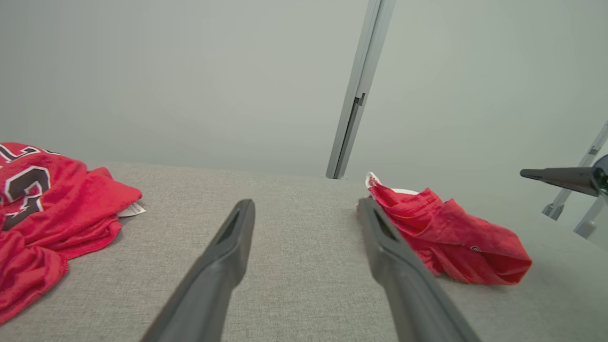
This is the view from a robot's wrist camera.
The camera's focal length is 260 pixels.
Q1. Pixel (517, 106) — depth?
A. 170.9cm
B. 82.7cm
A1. B. 82.7cm

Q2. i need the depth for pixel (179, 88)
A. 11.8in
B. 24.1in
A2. B. 24.1in

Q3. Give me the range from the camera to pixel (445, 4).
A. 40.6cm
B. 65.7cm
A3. B. 65.7cm

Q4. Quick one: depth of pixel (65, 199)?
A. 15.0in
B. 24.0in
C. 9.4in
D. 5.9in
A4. C. 9.4in

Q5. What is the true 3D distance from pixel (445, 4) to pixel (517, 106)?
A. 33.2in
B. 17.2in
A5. B. 17.2in

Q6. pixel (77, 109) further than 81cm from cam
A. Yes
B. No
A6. B. No

